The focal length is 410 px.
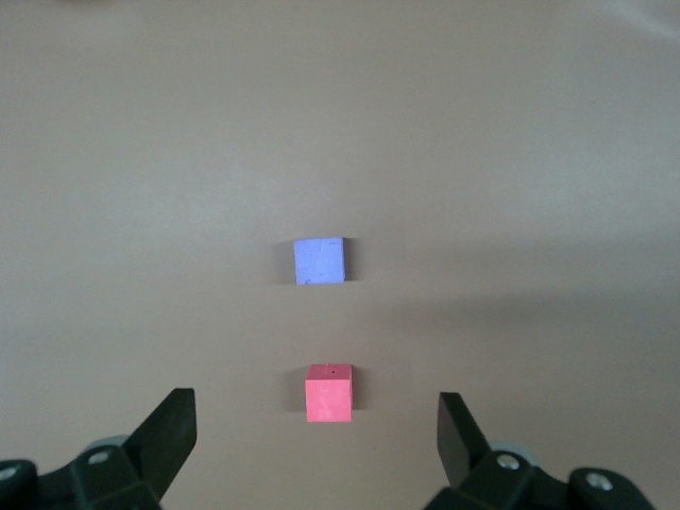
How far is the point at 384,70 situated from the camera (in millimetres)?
565

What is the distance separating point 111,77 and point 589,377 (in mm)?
811

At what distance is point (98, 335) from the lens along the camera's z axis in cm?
61.6

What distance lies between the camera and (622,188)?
56.6 centimetres

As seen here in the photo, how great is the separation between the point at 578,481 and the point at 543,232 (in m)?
0.537

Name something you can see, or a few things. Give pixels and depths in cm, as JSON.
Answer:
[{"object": "purple cube", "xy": [320, 261], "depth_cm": 53.0}, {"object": "pinkish-red cube", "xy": [329, 393], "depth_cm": 54.7}]

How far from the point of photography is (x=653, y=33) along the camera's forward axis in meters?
0.547

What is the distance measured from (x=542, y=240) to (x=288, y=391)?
426 millimetres

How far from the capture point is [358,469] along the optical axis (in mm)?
617

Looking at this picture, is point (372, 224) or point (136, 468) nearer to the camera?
point (136, 468)

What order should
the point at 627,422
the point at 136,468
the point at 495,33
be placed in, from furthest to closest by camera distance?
the point at 627,422 → the point at 495,33 → the point at 136,468

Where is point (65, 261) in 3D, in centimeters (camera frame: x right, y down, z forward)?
(-41.4, 0.3, 60.8)

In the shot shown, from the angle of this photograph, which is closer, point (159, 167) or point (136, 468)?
point (136, 468)

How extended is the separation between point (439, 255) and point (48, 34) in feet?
2.090

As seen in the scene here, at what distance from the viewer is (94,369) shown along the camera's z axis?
621mm

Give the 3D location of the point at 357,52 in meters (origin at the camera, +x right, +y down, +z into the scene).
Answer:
(0.020, -0.285, 0.565)

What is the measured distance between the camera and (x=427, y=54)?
22.08 inches

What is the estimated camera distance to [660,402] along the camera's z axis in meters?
0.588
